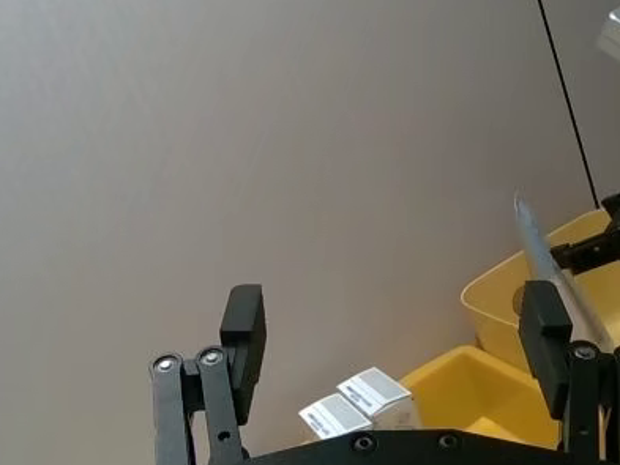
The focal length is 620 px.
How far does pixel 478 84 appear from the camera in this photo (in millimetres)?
529

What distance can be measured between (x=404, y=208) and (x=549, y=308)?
358 mm

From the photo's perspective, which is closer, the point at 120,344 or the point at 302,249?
the point at 120,344

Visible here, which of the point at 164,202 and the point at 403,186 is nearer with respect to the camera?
the point at 164,202

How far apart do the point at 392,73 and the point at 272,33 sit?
0.342ft

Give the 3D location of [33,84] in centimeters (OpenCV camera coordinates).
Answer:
(-17.7, -9.6, 41.0)

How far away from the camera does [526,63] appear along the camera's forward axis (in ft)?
1.79

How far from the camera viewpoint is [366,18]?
483mm

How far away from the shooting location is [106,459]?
46.1cm

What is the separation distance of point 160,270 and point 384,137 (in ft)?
0.66

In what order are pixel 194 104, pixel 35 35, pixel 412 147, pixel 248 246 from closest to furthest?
pixel 35 35 → pixel 194 104 → pixel 248 246 → pixel 412 147

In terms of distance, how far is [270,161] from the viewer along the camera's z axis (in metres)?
0.47

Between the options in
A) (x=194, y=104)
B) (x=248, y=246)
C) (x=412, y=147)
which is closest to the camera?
(x=194, y=104)

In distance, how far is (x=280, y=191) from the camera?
18.85 inches

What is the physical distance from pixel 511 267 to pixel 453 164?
0.11 metres

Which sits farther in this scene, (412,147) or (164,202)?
(412,147)

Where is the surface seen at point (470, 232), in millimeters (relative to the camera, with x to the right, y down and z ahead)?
(144, 0, 546)

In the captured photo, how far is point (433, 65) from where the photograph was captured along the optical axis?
0.51 m

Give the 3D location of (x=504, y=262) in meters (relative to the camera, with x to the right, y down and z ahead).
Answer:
(0.176, 0.027, 0.553)

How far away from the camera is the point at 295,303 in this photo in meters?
0.50

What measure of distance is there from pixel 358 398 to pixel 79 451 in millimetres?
196

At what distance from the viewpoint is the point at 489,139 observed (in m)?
0.54

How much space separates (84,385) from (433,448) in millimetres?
375
